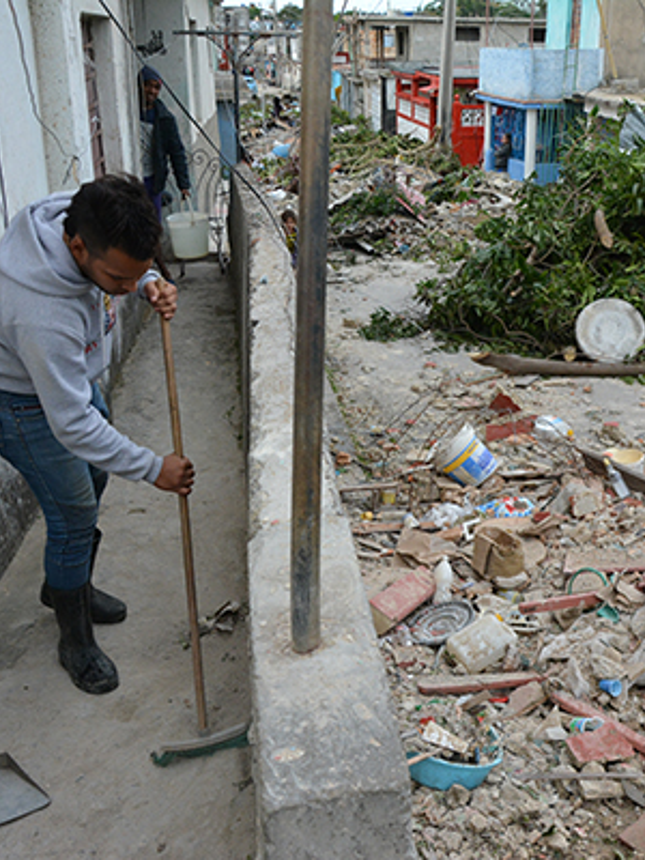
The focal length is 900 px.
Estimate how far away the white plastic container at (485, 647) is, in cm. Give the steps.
Endpoints: (455, 663), (509, 626)
Physical size: about 29.6 cm
Size in the image = sqrt((509 - 455)^2 + (663 - 626)^2) = 65 px
Depth = focal length * physical size / size in the image = 900 * 29.6 / 65 = 409.8 cm
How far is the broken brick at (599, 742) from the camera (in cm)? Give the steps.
Endpoints: (572, 757), (627, 739)
Physical size: about 22.4 cm
Size in the image = sqrt((627 - 572)^2 + (757 - 739)^2) = 58 px
Depth = focal length * physical size / size in the image = 900 * 22.4 / 58 = 347.6 cm
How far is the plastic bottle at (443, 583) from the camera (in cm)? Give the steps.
Endpoints: (443, 557), (442, 602)
Physical size: about 23.3 cm
Size in the image = sqrt((443 - 442)^2 + (602 - 557)^2) = 45 px
Depth = focal length * physical size / size in the image = 900 * 23.3 / 45 = 466.0 cm
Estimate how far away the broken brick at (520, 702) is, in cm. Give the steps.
Endpoints: (501, 714), (542, 686)
Physical size: about 20.9 cm
Size in the image = sqrt((542 - 501)^2 + (714 - 686)^2) = 50 px
Depth = focal length * physical size / size in the image = 900 * 20.9 / 50 = 376.2 cm
